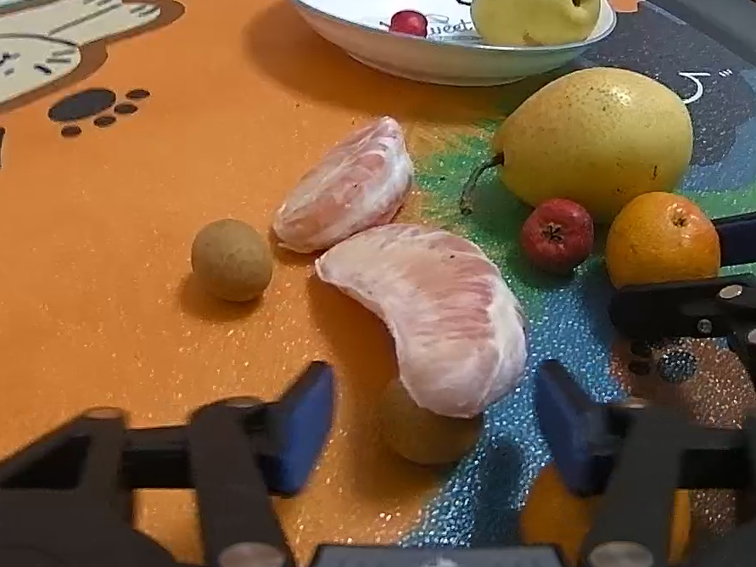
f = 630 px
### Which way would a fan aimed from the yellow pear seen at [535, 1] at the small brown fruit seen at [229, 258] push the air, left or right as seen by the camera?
Left.

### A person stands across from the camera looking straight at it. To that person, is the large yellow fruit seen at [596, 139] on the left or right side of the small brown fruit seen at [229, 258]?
Left.

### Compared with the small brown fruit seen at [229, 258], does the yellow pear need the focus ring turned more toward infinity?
Yes.

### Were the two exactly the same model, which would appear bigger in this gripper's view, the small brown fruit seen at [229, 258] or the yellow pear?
The small brown fruit.

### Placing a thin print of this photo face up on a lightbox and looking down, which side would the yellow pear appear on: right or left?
Right.

